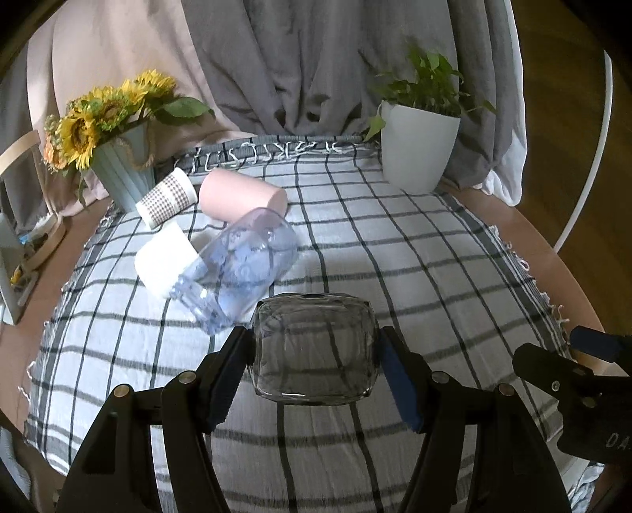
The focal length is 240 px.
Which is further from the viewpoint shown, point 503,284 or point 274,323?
point 503,284

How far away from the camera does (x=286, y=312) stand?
0.116 meters

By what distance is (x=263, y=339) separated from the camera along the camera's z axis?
0.357 ft

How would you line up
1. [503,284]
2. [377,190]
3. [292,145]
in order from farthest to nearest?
[292,145]
[377,190]
[503,284]

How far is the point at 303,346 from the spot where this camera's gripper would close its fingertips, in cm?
2.2

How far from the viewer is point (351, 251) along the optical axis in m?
0.285

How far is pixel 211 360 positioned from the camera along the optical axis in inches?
3.41

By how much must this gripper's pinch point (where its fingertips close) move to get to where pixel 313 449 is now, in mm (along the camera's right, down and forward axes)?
(1, 98, 10)

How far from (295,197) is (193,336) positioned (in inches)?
10.26

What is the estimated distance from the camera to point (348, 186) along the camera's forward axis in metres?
0.398

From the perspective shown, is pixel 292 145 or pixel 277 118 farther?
pixel 292 145

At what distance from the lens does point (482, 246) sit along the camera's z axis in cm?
29.4

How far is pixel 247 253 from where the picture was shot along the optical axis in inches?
8.05

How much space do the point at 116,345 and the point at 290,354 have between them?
0.224 meters

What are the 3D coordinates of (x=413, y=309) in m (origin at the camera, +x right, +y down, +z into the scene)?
(0.101, 0.042, 0.226)

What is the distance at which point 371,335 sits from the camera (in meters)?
0.115

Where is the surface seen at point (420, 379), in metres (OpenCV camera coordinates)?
(0.039, 0.040, 0.074)

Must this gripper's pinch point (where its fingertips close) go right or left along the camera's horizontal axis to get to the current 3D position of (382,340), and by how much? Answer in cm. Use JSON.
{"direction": "right", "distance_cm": 3.4}

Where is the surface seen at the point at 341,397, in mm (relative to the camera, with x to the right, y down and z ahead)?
(14, 61, 102)

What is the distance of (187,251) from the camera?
0.212 metres

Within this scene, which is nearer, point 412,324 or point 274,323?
point 274,323

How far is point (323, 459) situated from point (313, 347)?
105mm

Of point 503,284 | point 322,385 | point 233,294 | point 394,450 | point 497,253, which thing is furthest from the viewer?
point 497,253

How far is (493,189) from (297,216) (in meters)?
0.454

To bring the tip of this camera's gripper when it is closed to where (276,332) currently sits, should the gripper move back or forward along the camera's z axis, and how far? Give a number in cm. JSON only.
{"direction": "back", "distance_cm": 2.0}

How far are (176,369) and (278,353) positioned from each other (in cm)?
14.1

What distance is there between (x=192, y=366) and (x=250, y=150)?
0.451 m
